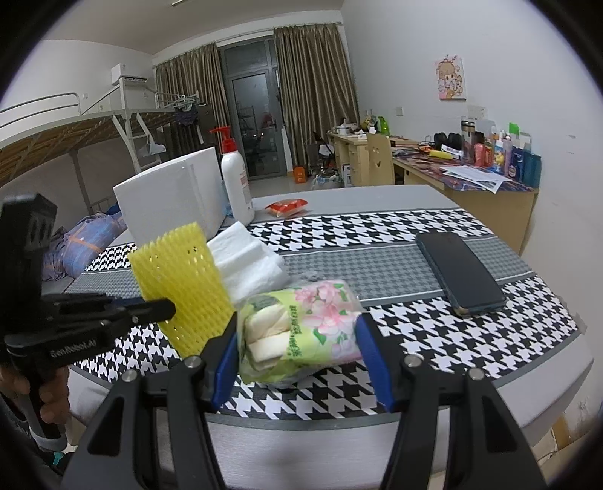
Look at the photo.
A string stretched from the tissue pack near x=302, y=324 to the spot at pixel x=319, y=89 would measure 154.6 in.
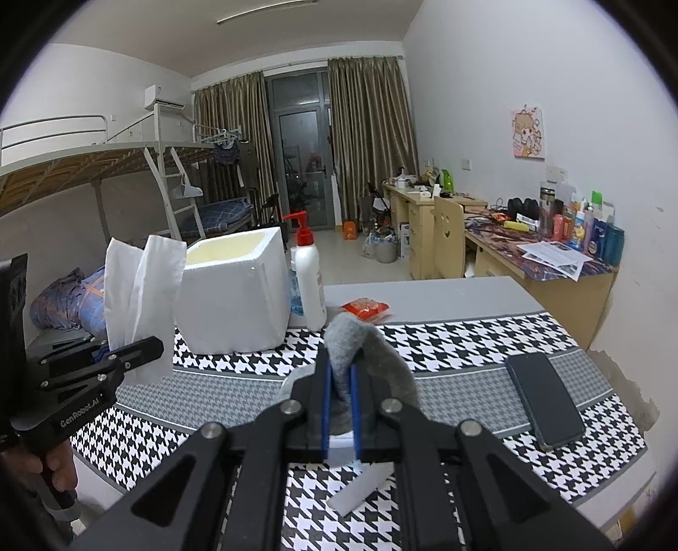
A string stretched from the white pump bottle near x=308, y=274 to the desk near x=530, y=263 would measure 25.7 in.
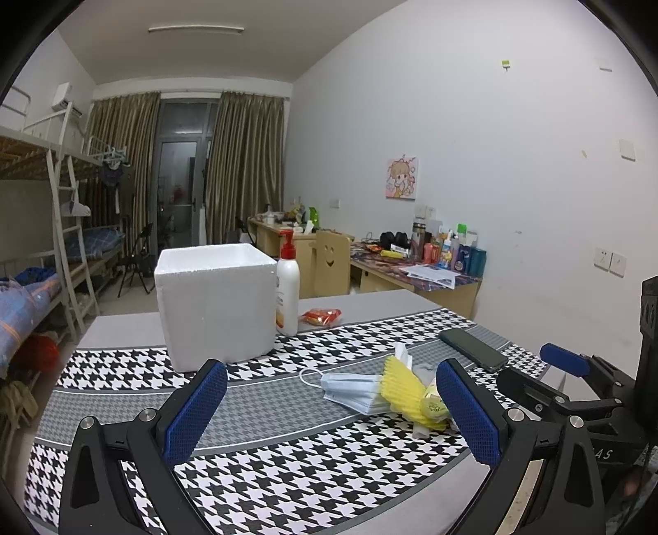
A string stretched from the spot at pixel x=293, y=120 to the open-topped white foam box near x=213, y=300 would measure 153.6 in.
